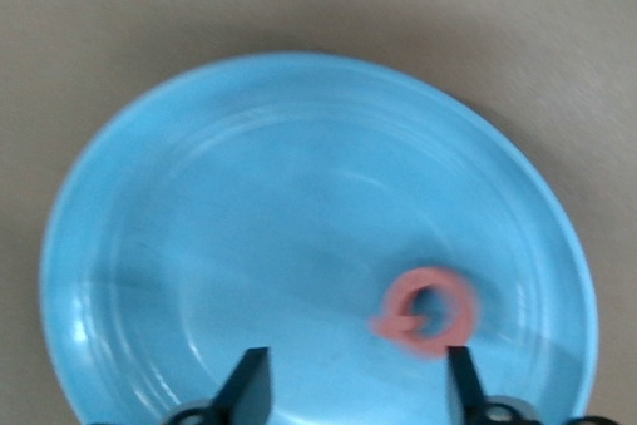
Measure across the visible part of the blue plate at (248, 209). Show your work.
Real size ≈ 19.0 cm
Edges: (43, 272), (587, 272)
Size in the image = 587 - 43 = 544 px
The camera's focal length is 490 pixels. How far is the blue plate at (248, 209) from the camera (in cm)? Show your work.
Distance = focal length * real size / size in the image = 490 * 19.0 / 544 = 17.1 cm
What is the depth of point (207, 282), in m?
0.187
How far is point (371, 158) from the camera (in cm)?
16.9
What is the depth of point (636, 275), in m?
0.177
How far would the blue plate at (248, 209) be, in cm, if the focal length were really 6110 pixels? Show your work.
Distance = focal length * real size / size in the image = 6110 * 19.0 / 544 = 213.4 cm
